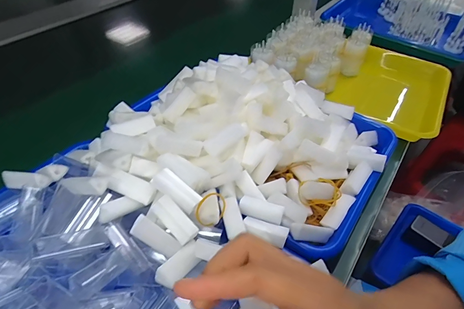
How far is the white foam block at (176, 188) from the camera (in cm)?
28.4
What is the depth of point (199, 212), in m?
0.292
